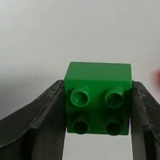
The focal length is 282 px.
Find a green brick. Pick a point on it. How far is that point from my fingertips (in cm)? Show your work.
Where the fingertips would meet: pixel (98, 87), depth ≈ 14.9 cm
Green brick: pixel (97, 103), depth ≈ 13.2 cm
Ahead = object depth − fingertip depth = 13.2 − 14.9 = -1.7 cm
Right of the fingertips ≈ 0.0 cm
Down from the fingertips ≈ 0.6 cm
Distance = √(ahead² + right² + down²) = √((-1.7)² + 0.0² + 0.6²) = 1.8 cm
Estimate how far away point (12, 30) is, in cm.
23.6
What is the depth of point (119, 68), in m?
0.14
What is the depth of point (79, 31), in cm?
27.7
